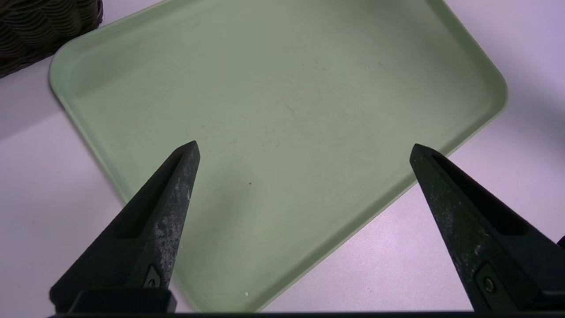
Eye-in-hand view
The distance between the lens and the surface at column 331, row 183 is 0.260 m.
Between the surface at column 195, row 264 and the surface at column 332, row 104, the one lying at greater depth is the surface at column 332, row 104.
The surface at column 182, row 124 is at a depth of 0.247 m.
